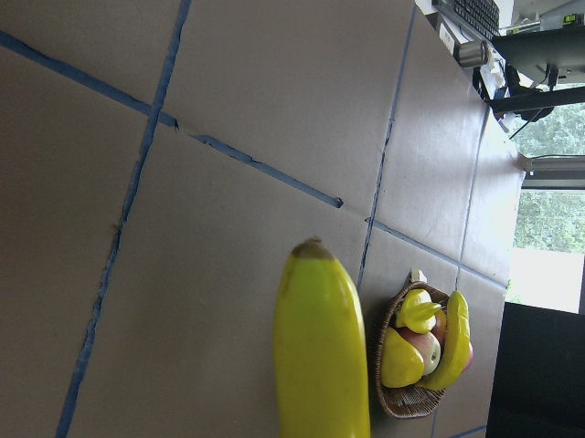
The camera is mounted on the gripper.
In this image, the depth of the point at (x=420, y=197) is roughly 80 centimeters.
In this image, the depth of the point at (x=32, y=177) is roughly 32 centimeters.
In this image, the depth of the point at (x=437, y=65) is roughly 82 centimeters.
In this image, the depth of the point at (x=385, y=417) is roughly 74 centimeters.
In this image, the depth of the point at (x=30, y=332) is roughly 32 centimeters.
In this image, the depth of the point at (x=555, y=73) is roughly 108 centimeters.
